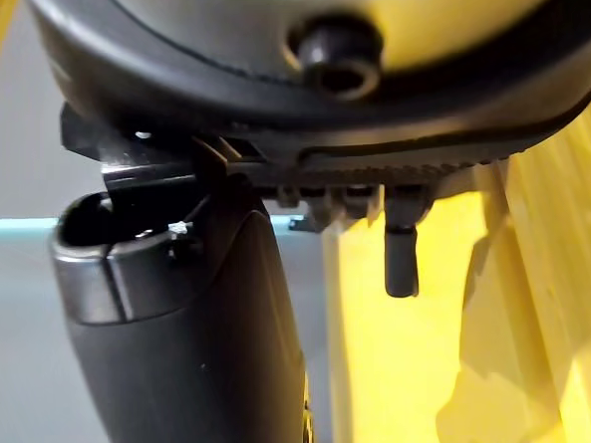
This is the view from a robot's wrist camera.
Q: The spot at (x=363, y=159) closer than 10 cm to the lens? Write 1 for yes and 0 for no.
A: 1
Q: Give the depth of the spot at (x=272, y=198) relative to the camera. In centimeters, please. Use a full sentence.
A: The camera is separated from the spot at (x=272, y=198) by 8.9 cm.
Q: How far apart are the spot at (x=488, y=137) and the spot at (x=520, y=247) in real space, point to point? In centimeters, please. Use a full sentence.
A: The spot at (x=488, y=137) and the spot at (x=520, y=247) are 7.2 cm apart.
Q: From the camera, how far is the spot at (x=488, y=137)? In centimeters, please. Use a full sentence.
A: The z-distance from the camera to the spot at (x=488, y=137) is 7.0 cm.
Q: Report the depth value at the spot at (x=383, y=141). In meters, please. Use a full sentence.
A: From where the picture was taken, the spot at (x=383, y=141) is about 0.068 m away.
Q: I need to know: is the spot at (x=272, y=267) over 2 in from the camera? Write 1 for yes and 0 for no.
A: 1
